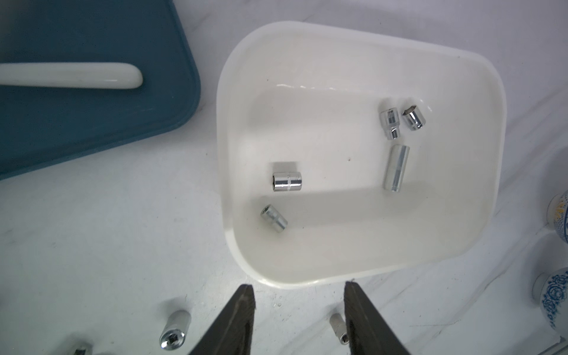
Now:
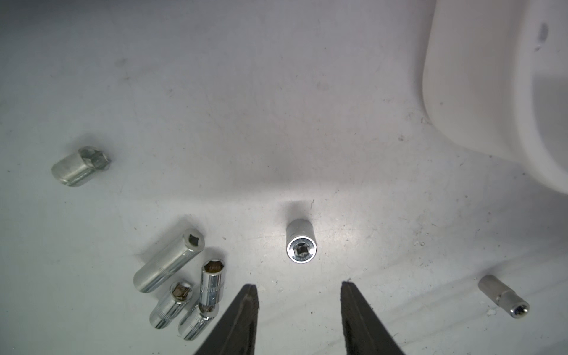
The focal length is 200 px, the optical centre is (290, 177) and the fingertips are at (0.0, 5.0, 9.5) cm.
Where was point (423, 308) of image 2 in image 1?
[294, 351]
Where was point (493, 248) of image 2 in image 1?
[330, 295]
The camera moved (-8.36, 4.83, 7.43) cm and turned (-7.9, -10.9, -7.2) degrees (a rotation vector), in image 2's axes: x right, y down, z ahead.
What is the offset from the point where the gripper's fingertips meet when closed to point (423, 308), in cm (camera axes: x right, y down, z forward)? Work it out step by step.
Match in image 1: (294, 351)
Lens distortion: small
Without the rotation = (294, 351) rotated by (7.9, 10.9, 7.2) degrees = (312, 311)
Shift in x = 312 − 423 = -111 px
Pixels from centre = 312 − 290 = 22 px
Depth = (focal length × move right − pixels from centre × move ahead) ÷ shift = (200 × (-8.36) − 22 × 7.43) ÷ (-111) = (-1672 − 163.46) ÷ (-111) = -1835.46 ÷ (-111) = 16.5 cm
Right of the camera ≈ 10.9 cm
Down from the camera ≈ 10.1 cm
From the fingertips = (right, down, depth) − fingertips = (10.9, 10.1, 16.5) − (0.0, 5.0, 9.5) = (10.9, 5.1, 7.0) cm
Between the fingers? no
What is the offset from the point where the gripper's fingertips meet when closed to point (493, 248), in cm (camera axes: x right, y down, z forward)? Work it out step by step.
Match in image 1: (330, 295)
Lens distortion: small
Without the rotation = (330, 295) rotated by (7.9, 10.9, 7.2) degrees = (354, 271)
Shift in x = 354 − 493 = -139 px
Pixels from centre = 354 − 290 = 64 px
Depth = (focal length × move right − pixels from centre × move ahead) ÷ shift = (200 × (-8.36) − 64 × 7.43) ÷ (-139) = (-1672 − 475.52) ÷ (-139) = -2147.52 ÷ (-139) = 15.4 cm
Right of the camera ≈ 15.6 cm
Down from the camera ≈ 5.2 cm
From the fingertips = (right, down, depth) − fingertips = (15.6, 5.2, 15.4) − (0.0, 5.0, 9.5) = (15.6, 0.2, 5.9) cm
Between the fingers? no
